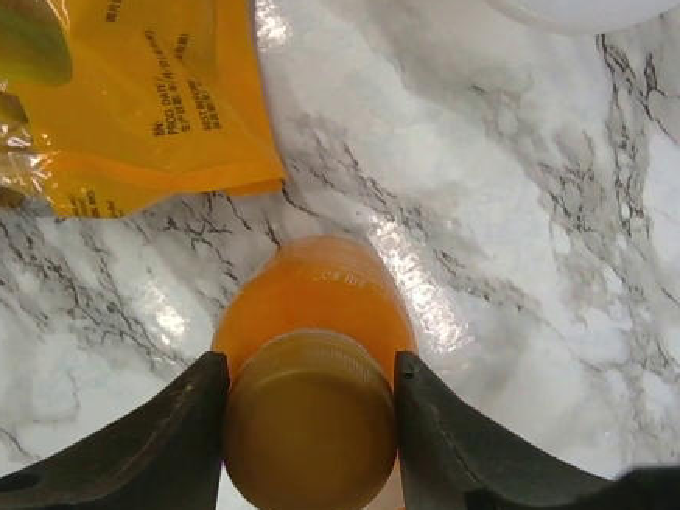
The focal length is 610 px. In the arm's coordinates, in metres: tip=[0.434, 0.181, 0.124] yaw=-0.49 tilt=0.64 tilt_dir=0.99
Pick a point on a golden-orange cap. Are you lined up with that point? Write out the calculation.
Golden-orange cap: at (308, 431)
Going straight down, the gripper lands at: (310, 366)
Offset right in the image ≈ -0.002 m
Offset up in the image ≈ -0.005 m
Image right, in the arm's axes = (cos(yaw), sin(yaw)) = (cos(-0.49), sin(-0.49)) = (0.882, -0.471)
Image up, in the arm's axes = (-sin(yaw), cos(yaw)) = (0.471, 0.882)
Move = offset right × image right + offset up × image up = -0.002 × (0.882, -0.471) + (-0.005) × (0.471, 0.882) = (-0.004, -0.003) m
New position = tip + move = (0.434, 0.181) + (-0.004, -0.003) = (0.430, 0.178) m
Distance to move = √((-0.004)² + (-0.003)²) = 0.005 m
Lined up (within 0.02 m)? 0.005 < 0.02, so yes
